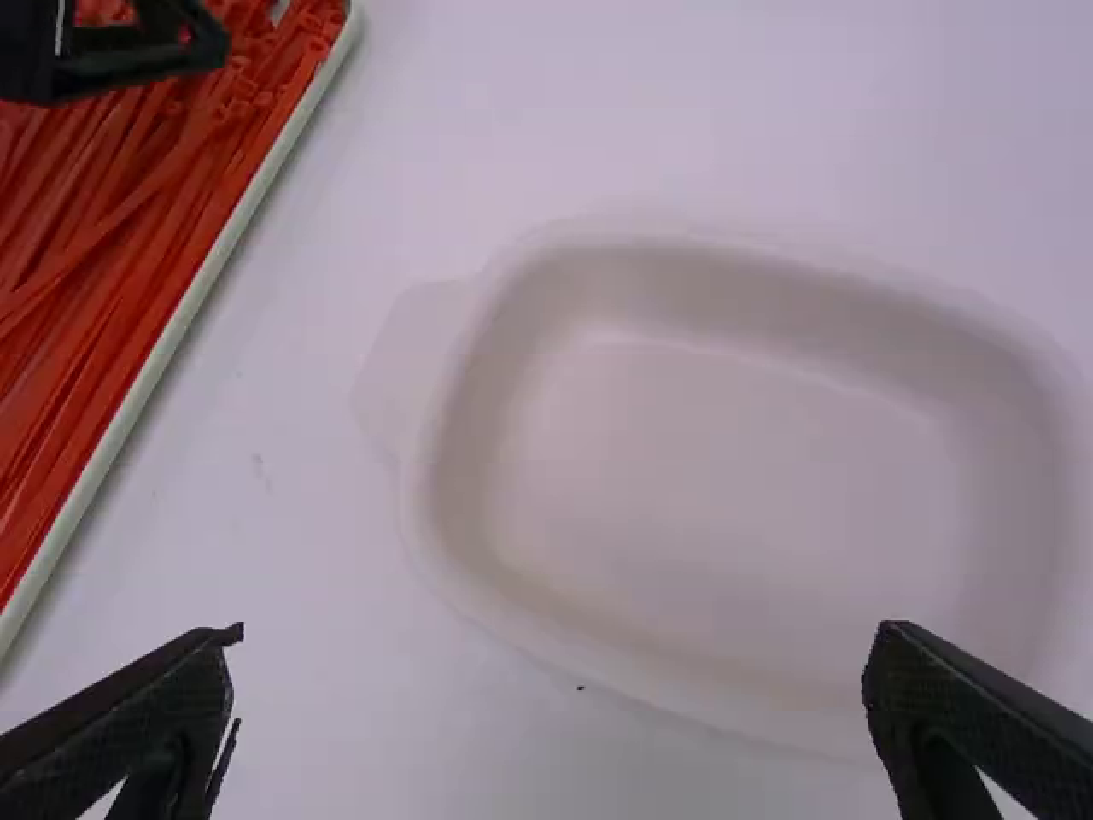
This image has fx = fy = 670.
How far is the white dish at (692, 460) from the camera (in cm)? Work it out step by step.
Physical size: about 23.4 cm
Edge pixels: (357, 388), (1059, 571)
Size in pixels = sqrt((1059 - 357)^2 + (571 - 388)^2) = 725 px
Depth = focal length * physical size / size in pixels = 670 * 23.4 / 725 = 21.6 cm
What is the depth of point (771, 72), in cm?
30.2
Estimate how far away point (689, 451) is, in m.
0.235
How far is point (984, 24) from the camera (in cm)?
30.1
